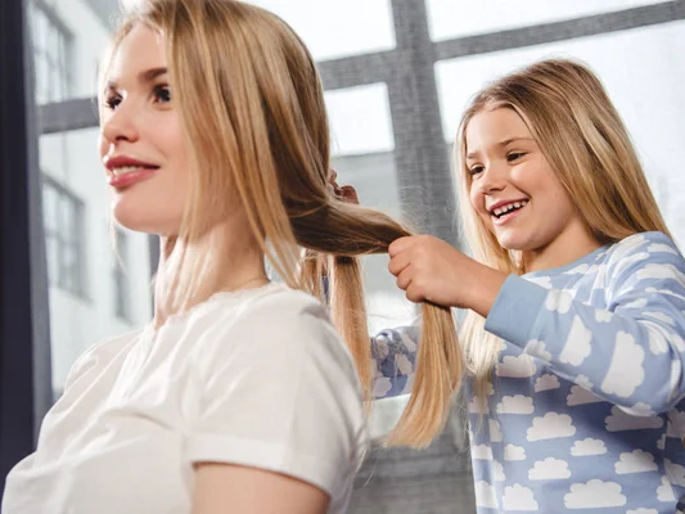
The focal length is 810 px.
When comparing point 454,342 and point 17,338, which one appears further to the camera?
point 17,338

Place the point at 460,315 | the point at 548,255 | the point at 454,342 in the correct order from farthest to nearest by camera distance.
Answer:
the point at 460,315 > the point at 548,255 > the point at 454,342

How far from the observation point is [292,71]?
2.37 ft

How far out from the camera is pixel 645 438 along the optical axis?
1001 mm

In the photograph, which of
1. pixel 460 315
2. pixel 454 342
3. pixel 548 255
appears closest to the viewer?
pixel 454 342

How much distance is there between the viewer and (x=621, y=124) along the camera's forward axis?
3.87 feet

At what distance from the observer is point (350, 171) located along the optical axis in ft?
5.05

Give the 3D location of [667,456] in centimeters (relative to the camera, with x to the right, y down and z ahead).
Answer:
(41, 25, 102)

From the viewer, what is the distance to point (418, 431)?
0.78 m

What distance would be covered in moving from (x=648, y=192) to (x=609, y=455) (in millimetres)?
378

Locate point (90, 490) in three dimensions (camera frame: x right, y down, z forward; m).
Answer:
(-0.17, 0.16, 0.56)

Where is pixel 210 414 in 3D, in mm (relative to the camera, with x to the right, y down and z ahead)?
(-87, 103, 528)

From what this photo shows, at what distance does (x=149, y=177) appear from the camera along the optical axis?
0.66 meters

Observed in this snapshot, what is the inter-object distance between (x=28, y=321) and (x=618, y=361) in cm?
114

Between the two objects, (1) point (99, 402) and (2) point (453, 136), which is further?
(2) point (453, 136)

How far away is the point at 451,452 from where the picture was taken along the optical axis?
1437 mm

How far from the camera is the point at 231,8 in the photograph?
70 cm

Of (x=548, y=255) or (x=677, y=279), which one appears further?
(x=548, y=255)

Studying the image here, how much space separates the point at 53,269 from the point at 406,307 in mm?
720

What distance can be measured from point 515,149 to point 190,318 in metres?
0.64

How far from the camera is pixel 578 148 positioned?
112 cm

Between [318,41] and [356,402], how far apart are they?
3.89ft

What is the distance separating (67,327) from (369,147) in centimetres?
69
